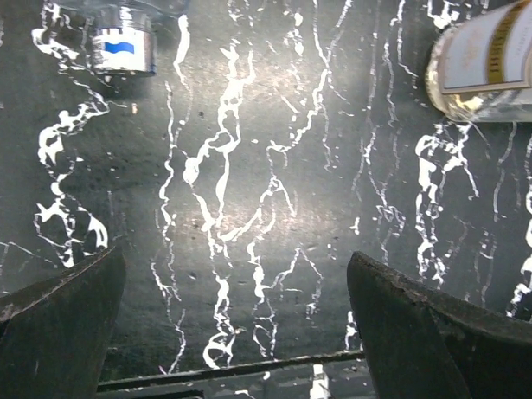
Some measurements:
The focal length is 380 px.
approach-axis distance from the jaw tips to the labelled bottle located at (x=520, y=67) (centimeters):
15
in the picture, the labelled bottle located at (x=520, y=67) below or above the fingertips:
above
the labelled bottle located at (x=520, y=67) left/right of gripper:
right
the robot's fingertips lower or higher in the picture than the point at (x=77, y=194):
lower
